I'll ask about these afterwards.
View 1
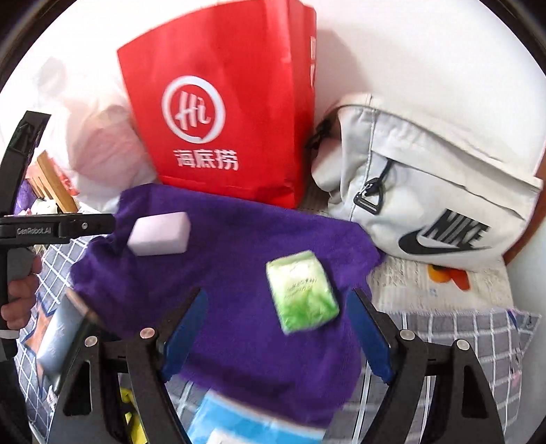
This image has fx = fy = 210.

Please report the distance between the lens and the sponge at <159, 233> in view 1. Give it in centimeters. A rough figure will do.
25

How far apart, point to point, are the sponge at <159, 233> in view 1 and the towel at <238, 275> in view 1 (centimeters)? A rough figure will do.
12

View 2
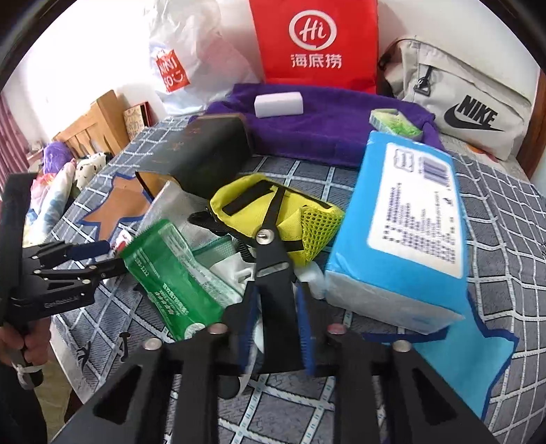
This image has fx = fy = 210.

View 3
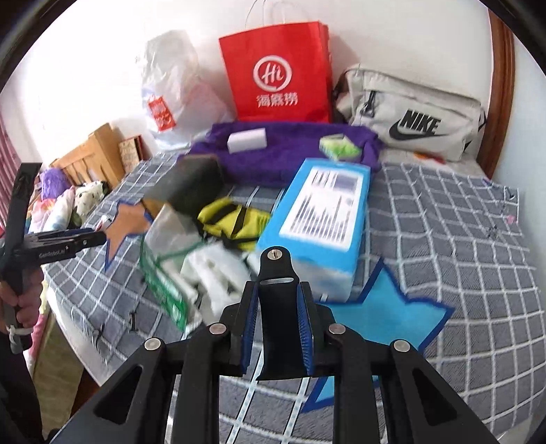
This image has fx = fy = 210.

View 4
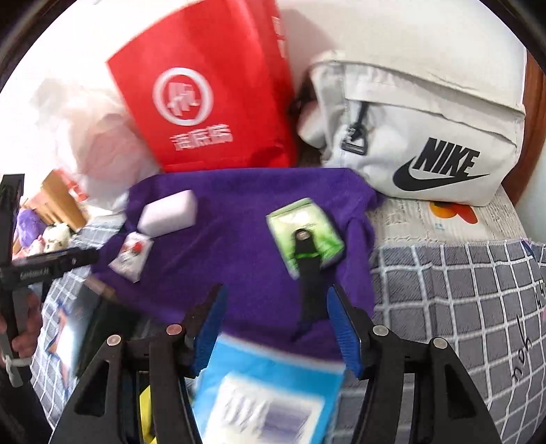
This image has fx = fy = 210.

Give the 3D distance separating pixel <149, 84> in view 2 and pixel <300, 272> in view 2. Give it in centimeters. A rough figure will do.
84

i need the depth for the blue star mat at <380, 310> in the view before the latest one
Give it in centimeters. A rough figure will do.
17

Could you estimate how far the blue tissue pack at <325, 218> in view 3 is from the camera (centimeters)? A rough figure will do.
20

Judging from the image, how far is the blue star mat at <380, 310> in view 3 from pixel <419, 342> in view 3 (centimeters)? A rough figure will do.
5

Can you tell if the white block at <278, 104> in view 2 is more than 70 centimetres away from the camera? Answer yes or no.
no

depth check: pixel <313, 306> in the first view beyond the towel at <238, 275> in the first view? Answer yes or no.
no

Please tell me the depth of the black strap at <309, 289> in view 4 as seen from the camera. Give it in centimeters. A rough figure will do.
18

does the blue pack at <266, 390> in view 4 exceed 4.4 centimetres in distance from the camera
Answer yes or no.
yes

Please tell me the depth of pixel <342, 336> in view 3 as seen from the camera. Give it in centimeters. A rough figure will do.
7

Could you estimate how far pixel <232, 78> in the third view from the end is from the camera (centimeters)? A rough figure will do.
36

